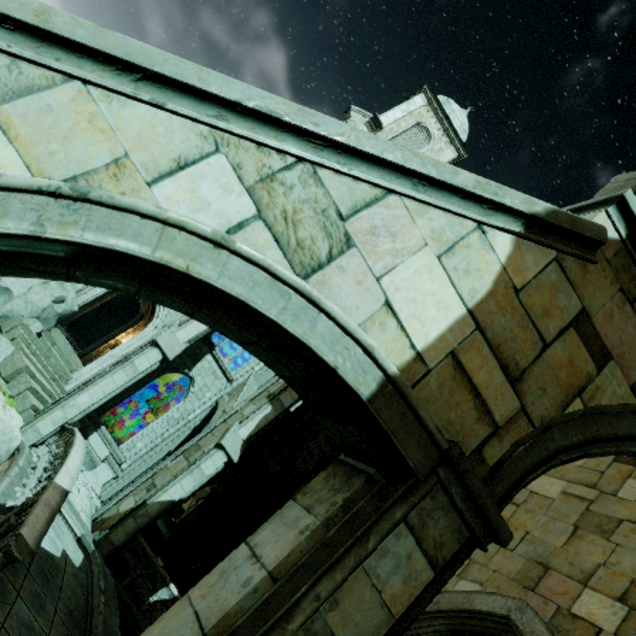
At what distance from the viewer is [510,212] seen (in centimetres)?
370

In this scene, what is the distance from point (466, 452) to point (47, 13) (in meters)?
3.80

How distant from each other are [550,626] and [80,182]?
7304 millimetres

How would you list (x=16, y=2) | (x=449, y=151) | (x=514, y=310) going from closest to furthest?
(x=16, y=2) → (x=514, y=310) → (x=449, y=151)

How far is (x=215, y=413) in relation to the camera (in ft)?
66.0

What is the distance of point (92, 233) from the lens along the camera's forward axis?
2.36 m

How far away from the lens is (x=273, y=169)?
2.89 meters

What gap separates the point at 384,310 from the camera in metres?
3.20

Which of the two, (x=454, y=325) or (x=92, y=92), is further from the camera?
(x=454, y=325)

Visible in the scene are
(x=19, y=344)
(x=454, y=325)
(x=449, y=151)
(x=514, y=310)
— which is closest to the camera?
(x=454, y=325)

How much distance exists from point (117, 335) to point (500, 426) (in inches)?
996

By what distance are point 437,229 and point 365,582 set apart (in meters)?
2.40

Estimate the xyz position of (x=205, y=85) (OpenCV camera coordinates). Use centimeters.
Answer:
(-69, -142, 259)

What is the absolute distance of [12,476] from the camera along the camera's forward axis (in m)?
8.93

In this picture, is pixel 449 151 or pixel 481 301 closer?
pixel 481 301

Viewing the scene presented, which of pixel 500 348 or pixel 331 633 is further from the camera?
pixel 500 348

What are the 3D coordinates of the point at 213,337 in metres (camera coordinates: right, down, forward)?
(-5.61, 0.92, 23.75)

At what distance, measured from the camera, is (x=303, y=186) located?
117 inches

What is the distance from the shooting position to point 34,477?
370 inches

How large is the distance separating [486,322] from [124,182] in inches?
108

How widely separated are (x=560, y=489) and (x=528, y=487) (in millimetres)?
496

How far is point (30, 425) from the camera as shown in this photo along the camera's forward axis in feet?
44.3

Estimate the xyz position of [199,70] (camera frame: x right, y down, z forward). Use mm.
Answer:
(-727, -1521, 2581)
